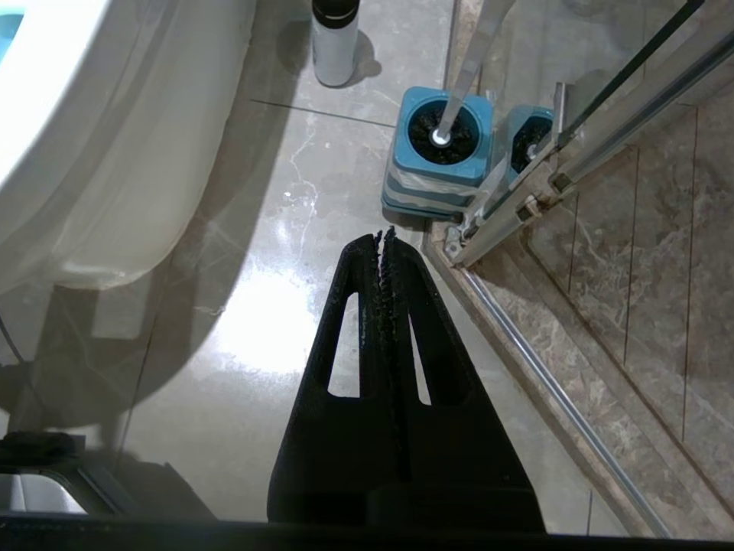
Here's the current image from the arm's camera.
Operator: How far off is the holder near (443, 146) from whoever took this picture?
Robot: I'd estimate 55.1 centimetres.
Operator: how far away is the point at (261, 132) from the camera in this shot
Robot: Around 70.4 centimetres.
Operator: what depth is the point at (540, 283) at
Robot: Maybe 65.9 centimetres.
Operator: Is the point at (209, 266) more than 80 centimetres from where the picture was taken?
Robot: No.
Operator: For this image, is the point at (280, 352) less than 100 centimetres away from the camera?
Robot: Yes.
